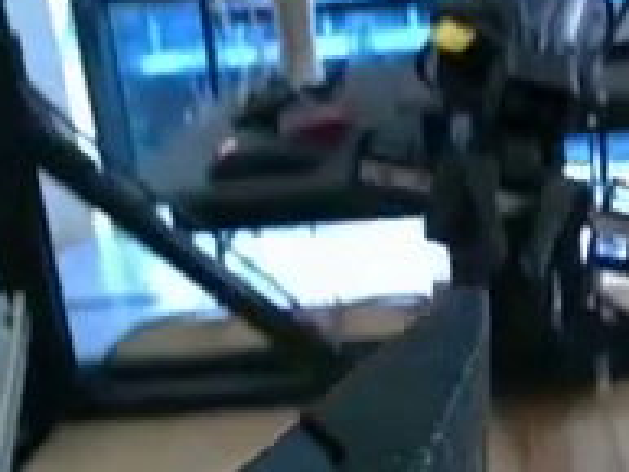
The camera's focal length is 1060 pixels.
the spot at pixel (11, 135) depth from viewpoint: 73.9 cm.
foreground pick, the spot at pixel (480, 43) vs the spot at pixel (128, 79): The spot at pixel (480, 43).
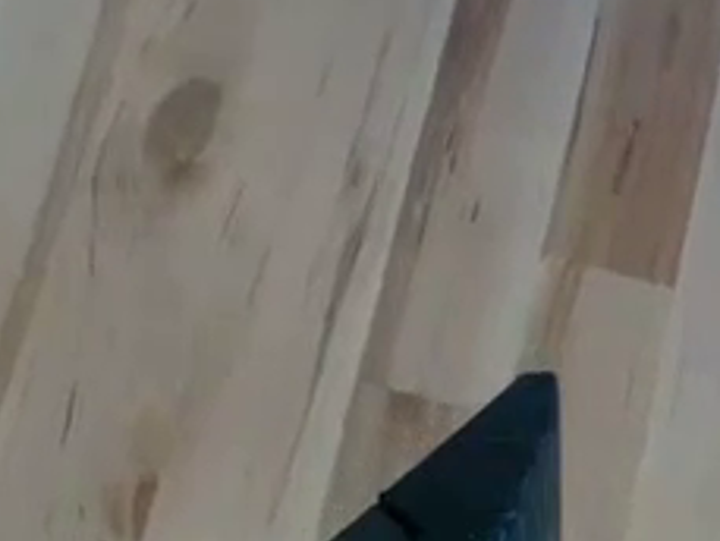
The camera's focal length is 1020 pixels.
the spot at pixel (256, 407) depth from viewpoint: 30.1 cm.
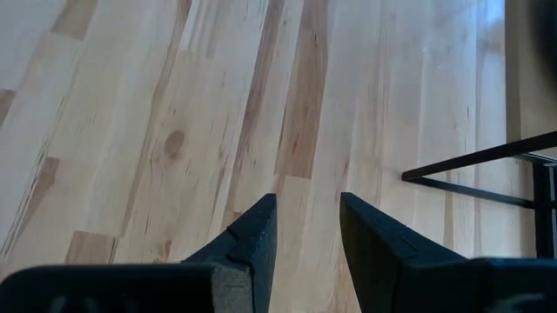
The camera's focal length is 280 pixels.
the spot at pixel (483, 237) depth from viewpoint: 35.8 cm.
